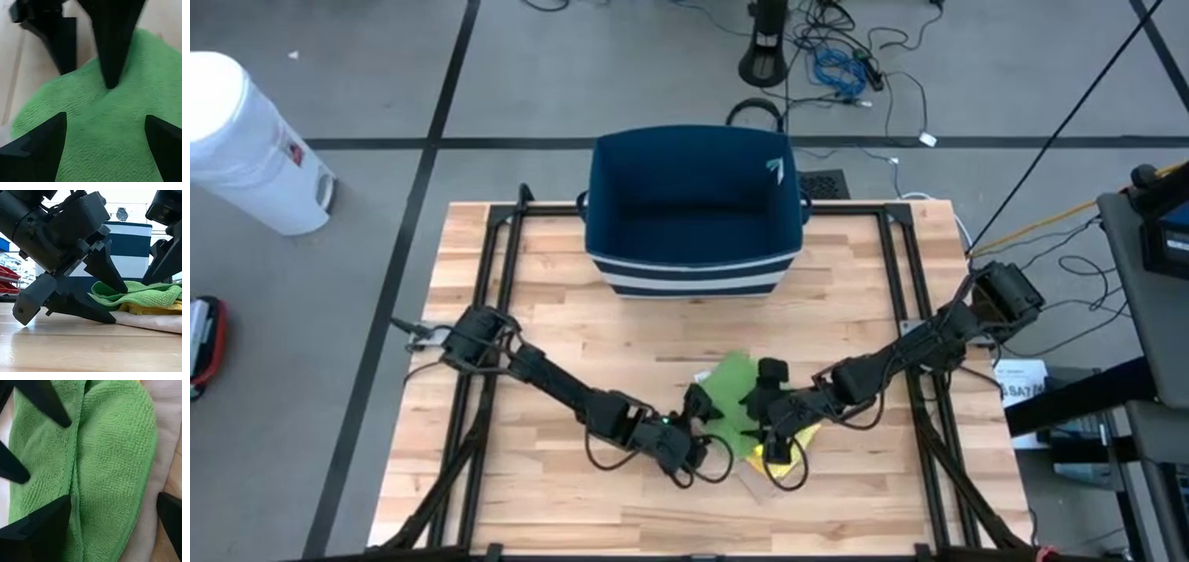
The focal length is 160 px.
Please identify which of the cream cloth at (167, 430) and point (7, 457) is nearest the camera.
cream cloth at (167, 430)
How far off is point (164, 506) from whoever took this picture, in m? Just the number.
0.097
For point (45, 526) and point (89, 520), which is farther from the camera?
point (89, 520)
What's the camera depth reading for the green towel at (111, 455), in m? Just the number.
0.113
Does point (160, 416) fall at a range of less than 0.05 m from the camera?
no
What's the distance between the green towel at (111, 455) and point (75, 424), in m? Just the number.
0.041
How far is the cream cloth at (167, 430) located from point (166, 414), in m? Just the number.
0.012
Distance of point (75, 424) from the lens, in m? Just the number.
0.130
